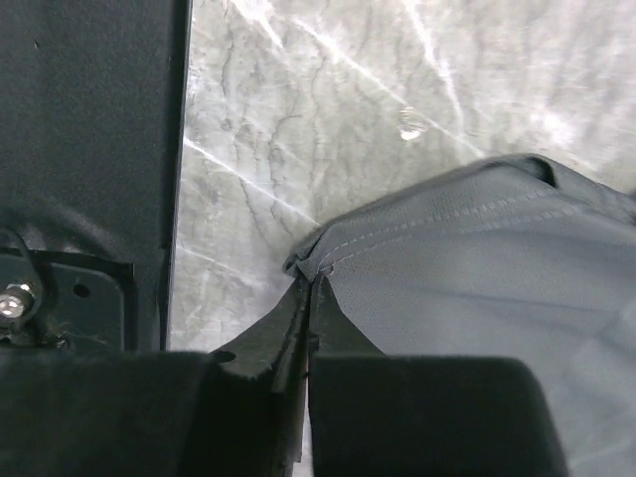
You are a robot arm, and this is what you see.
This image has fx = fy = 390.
Prompt: How far is the point at (293, 343) from me, looking through this camera? Give it in inches. Round it.
Response: 3

Prompt: What's the camera's distance to the point at (461, 44)? Give it in inches. Round it.
Response: 5

Prompt: what depth is the point at (223, 163) at
Give it in inches. Round it.
Response: 5

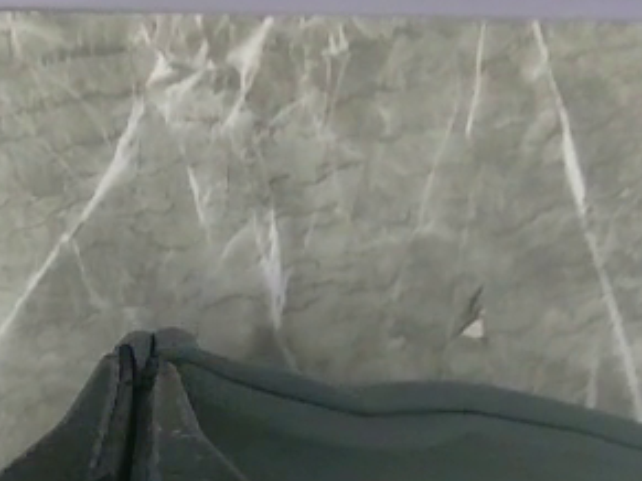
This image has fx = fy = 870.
Prompt: How far is the point at (142, 409) from me, looking through this camera? Give it in inches. Round it.
Response: 5

Prompt: What's the camera's distance to the point at (568, 109)? Give it in inches. Round it.
Response: 11

Prompt: what depth is the point at (3, 387) at
Give it in inches. Round it.
Response: 8

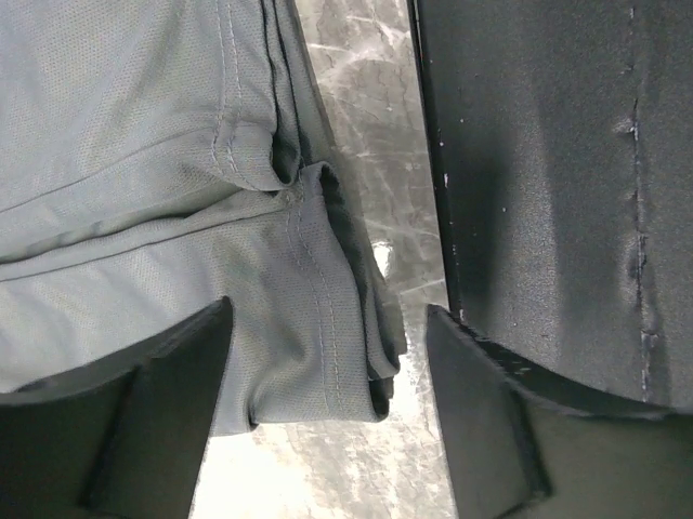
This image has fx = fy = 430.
Prompt: How far is the point at (239, 406) from me, looking through this camera? Give it in inches. Round it.
Response: 7

Prompt: What's the camera's distance to the point at (455, 375)? Give it in inches. Round it.
Response: 4

Prompt: what depth is the point at (521, 267) at
Give it in inches. Round it.
Response: 6

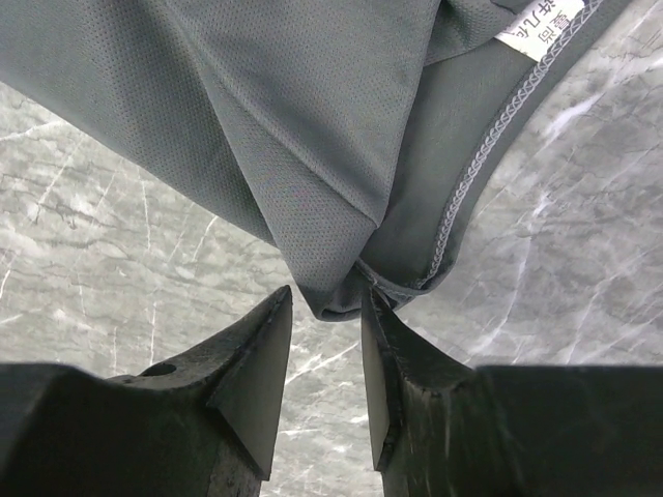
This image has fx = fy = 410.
Prompt: How far is the point at (480, 122) from me, looking through this camera? Give it in inches. Round it.
Response: 6

Prompt: What's the camera's distance to the point at (173, 338)? Give it in inches. Round it.
Response: 9

Prompt: what depth is the point at (557, 103) at
Give it in inches. Round it.
Response: 6

